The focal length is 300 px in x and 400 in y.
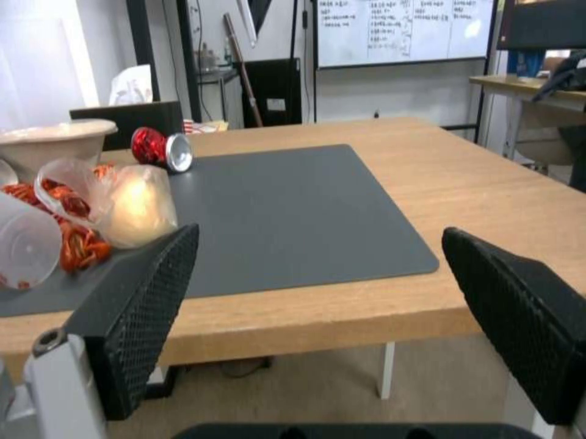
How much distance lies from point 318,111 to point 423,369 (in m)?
2.15

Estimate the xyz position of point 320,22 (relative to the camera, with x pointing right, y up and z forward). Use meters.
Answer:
(0.211, 1.186, 2.375)

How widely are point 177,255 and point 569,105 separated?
4.325 ft

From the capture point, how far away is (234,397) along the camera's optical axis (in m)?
1.07

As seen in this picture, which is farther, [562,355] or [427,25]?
[427,25]

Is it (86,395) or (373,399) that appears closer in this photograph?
(86,395)

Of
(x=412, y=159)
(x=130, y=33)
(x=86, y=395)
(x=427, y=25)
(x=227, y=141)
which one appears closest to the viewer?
(x=86, y=395)

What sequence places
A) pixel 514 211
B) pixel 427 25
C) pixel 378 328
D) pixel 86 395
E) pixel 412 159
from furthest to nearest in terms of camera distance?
pixel 427 25
pixel 412 159
pixel 514 211
pixel 378 328
pixel 86 395

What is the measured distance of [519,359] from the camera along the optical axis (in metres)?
0.08

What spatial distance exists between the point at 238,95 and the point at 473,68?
227.0 cm

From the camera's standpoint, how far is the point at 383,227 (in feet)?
1.01

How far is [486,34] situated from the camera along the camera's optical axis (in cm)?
251.0

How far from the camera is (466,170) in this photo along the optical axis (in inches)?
16.60

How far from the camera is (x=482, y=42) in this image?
2.53 m

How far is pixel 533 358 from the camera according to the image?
0.08m

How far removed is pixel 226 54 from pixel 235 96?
35.8cm

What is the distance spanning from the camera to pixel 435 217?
31.7 centimetres

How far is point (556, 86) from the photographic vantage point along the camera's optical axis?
3.167 ft

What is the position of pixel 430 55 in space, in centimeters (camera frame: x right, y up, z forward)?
(115.9, 105.1, 252.4)

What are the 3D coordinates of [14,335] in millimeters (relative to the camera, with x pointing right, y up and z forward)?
(-213, -66, 224)

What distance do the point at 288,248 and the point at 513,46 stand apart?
1.28m

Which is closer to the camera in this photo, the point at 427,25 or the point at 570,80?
the point at 570,80

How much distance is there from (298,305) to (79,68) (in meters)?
0.80
